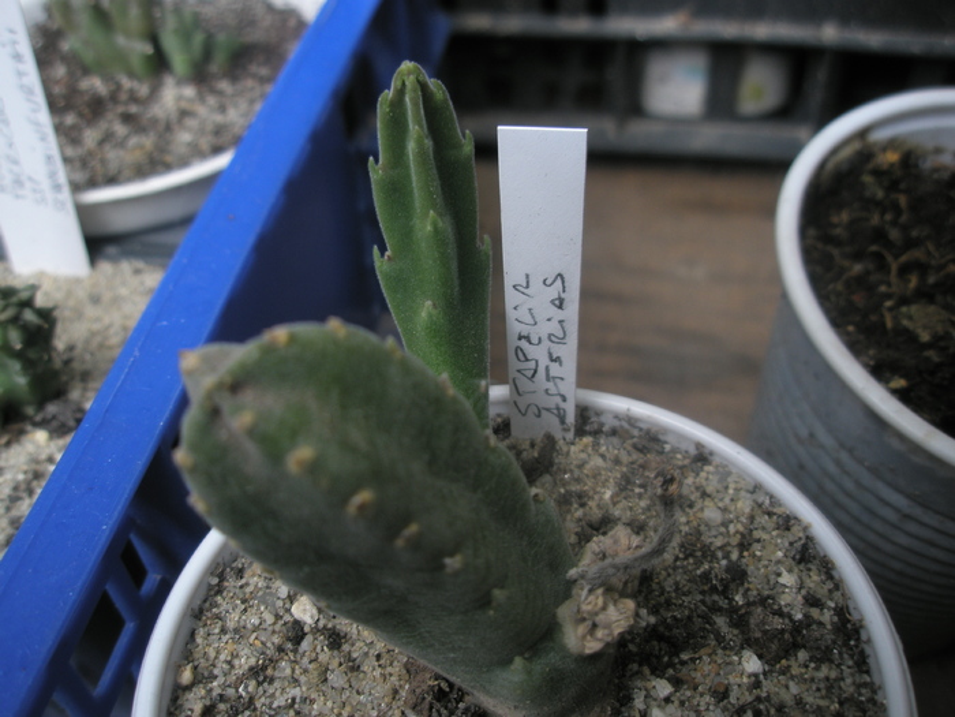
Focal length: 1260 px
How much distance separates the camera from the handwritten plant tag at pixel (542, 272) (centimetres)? Relative to the camera, the handwritten plant tag at pixel (542, 272) sits at a depth of 19.6cm.
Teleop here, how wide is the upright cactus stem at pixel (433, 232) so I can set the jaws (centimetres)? To grasp the upright cactus stem at pixel (433, 232), the gripper must open about 1.5cm.
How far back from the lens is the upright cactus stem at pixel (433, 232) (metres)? The estimated depth of the upright cactus stem at pixel (433, 232) from the camera is 0.181m.
